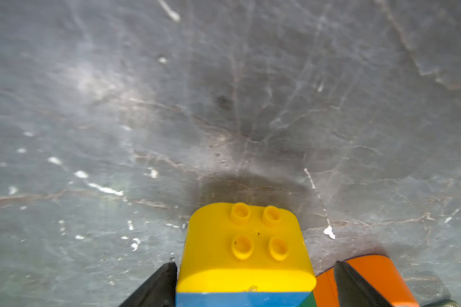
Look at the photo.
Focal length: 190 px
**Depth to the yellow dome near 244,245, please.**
Around 7.9 centimetres

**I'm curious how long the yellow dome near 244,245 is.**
Around 5.5 centimetres

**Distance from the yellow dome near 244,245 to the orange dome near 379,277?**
Around 12.1 centimetres

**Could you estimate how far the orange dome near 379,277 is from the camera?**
Around 13.9 centimetres

